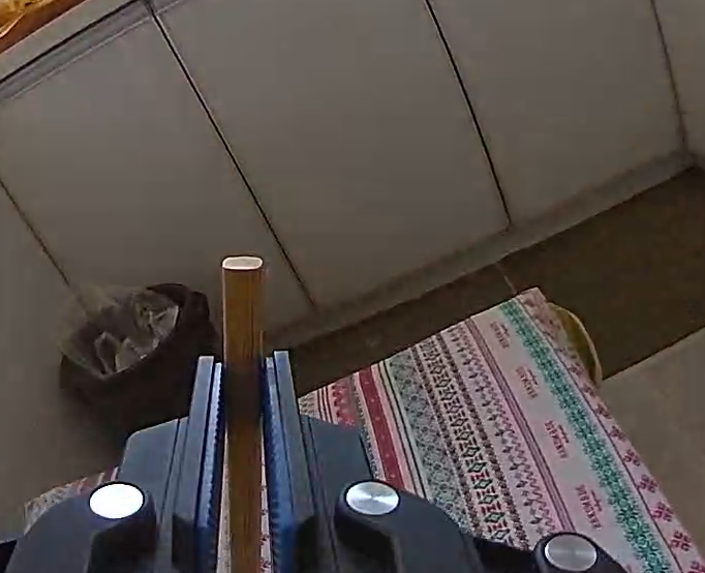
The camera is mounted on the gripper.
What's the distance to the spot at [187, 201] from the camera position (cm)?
105.7 centimeters
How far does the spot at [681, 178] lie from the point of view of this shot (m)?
1.170 meters
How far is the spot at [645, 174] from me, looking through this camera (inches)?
45.2 inches
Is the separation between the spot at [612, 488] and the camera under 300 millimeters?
no
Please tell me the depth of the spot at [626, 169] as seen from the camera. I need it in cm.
113.6 centimeters
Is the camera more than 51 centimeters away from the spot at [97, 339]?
yes
